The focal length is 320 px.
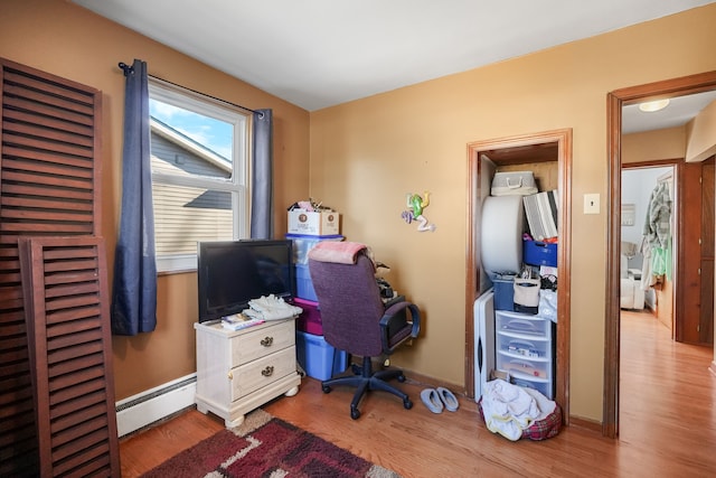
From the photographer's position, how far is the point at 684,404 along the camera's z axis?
2.26 meters

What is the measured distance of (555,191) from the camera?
7.39 ft

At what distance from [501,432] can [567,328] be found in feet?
2.52

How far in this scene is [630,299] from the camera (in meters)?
4.96

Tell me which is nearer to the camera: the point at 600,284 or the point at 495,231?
the point at 600,284

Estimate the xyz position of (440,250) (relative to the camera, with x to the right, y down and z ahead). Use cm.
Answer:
(65, 9, 253)

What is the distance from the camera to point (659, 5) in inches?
66.0

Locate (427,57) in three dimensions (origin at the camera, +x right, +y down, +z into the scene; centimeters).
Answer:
(49, -126, 222)

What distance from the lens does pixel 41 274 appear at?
1402 mm

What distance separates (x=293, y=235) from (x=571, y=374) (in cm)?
230

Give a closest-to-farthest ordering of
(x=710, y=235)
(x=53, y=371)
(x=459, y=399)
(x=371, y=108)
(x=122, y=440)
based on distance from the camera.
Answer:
(x=53, y=371) < (x=122, y=440) < (x=459, y=399) < (x=371, y=108) < (x=710, y=235)

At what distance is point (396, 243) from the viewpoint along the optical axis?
275 cm

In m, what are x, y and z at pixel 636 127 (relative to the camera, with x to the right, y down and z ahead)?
(3.01, -1.21, 3.46)

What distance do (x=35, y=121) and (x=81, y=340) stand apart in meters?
1.06

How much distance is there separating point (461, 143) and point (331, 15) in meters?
1.24

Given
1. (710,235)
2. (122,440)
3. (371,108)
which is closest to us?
(122,440)

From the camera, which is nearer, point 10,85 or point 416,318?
point 10,85

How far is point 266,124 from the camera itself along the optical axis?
263 cm

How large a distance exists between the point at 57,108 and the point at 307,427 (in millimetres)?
2211

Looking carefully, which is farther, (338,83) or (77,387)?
(338,83)

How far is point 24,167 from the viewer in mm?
1495

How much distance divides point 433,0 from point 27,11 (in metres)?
2.02

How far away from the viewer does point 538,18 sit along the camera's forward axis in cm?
180
